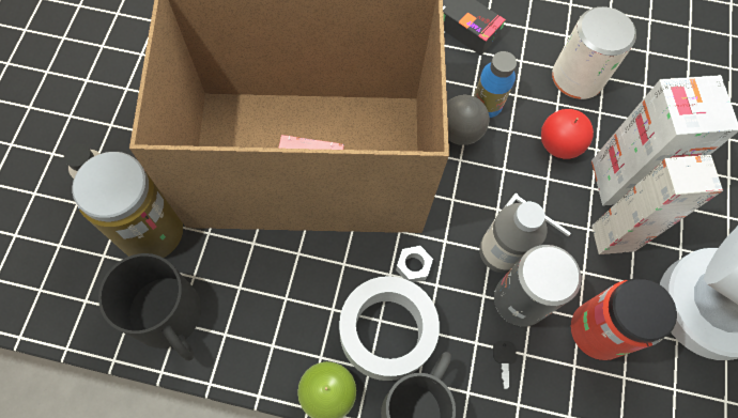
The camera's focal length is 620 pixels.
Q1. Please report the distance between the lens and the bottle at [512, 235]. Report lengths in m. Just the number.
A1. 0.680

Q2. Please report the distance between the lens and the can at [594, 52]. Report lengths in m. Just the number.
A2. 0.772

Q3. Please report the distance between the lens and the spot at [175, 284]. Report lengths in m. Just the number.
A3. 0.746

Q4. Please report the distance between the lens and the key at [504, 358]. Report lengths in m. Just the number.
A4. 0.728

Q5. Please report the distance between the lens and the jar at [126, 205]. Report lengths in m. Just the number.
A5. 0.623

